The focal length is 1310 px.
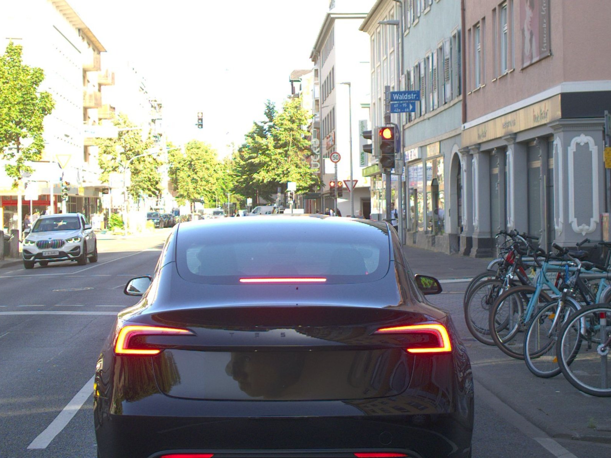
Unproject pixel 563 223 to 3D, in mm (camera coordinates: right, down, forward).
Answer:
(5939, -136, 30190)

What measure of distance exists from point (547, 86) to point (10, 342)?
18.1 m

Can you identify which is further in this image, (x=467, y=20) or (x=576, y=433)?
(x=467, y=20)

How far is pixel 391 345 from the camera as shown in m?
5.82

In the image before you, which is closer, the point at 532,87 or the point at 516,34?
the point at 532,87

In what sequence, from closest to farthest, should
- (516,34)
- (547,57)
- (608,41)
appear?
(608,41) < (547,57) < (516,34)

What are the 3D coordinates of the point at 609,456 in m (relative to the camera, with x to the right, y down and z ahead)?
(1.85, 1.38, 8.00)

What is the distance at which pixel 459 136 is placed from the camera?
43289mm

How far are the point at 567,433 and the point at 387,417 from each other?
337 cm

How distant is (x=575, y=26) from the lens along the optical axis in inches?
1076

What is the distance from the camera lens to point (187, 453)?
566 cm

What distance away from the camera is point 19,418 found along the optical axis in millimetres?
9408

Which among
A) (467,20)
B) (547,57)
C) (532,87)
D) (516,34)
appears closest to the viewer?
(547,57)

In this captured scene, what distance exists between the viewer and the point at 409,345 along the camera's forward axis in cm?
577

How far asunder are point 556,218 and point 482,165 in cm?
910

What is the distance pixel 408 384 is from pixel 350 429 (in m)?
0.32

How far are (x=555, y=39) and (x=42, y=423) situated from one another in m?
21.7

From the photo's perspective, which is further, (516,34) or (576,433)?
(516,34)

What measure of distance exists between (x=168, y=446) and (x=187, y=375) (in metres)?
0.33

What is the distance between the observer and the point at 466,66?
42.1 meters

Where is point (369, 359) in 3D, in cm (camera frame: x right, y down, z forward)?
(28, 57, 575)

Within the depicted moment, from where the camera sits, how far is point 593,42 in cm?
2723

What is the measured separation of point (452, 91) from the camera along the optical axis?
45.1 meters
